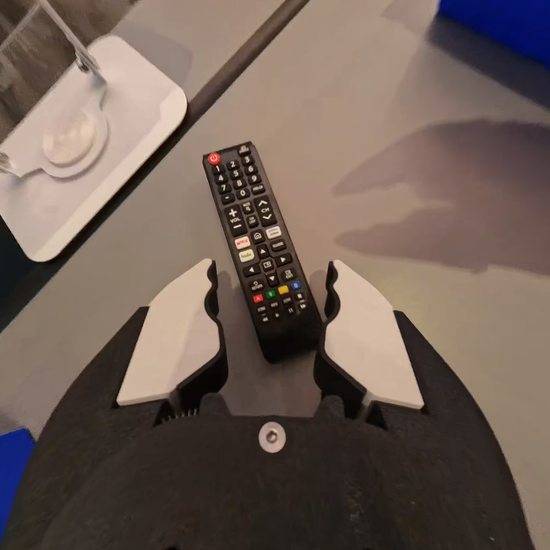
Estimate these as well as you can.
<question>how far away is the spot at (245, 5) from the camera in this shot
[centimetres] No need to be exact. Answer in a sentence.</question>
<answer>The distance between the lens and the spot at (245, 5) is 23 centimeters.</answer>
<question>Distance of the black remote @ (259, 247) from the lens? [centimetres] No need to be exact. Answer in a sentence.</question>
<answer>From where the picture was taken, the black remote @ (259, 247) is about 16 centimeters away.</answer>
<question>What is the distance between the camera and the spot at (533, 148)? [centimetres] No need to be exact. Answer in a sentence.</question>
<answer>Looking through the camera, the spot at (533, 148) is about 16 centimeters away.</answer>
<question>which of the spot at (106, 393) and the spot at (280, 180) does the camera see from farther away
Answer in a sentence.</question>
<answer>Of the spot at (106, 393) and the spot at (280, 180), the one sitting further away is the spot at (280, 180).</answer>
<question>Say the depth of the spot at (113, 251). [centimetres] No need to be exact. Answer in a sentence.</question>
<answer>The image puts the spot at (113, 251) at a depth of 22 centimeters.</answer>
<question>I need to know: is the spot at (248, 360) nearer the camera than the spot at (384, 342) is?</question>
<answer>No.</answer>
